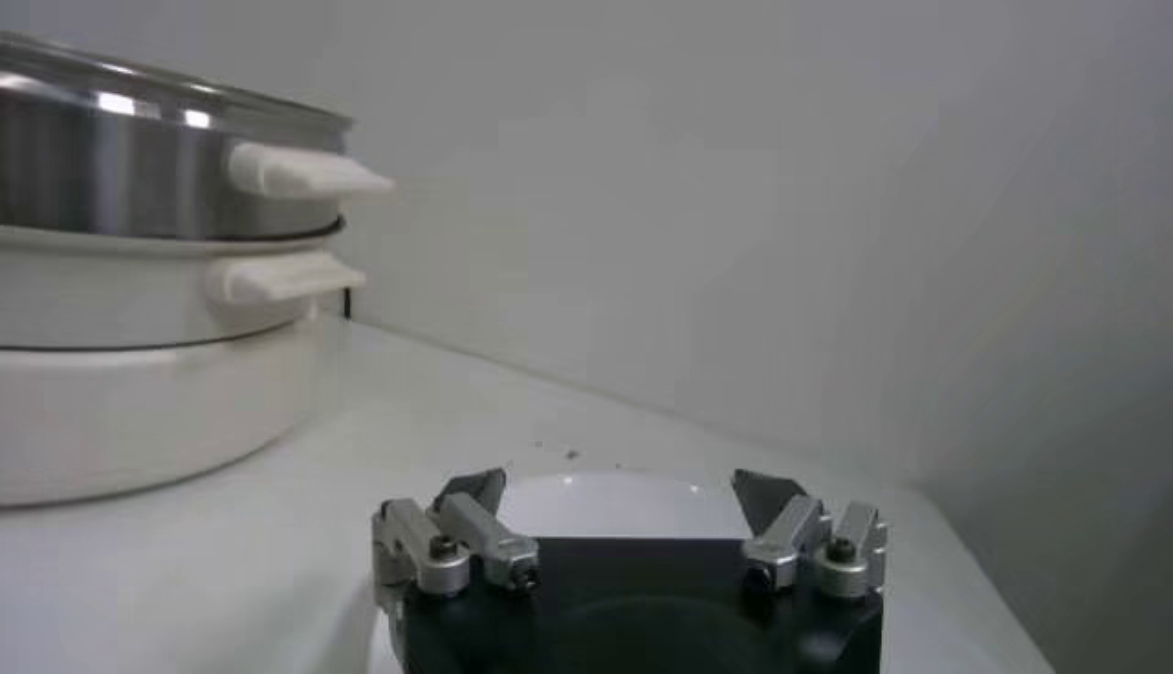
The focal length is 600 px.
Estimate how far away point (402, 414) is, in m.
0.498
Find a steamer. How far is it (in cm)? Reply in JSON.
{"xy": [129, 174], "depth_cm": 26.8}
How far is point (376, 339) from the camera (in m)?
0.645
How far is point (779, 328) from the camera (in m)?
0.581
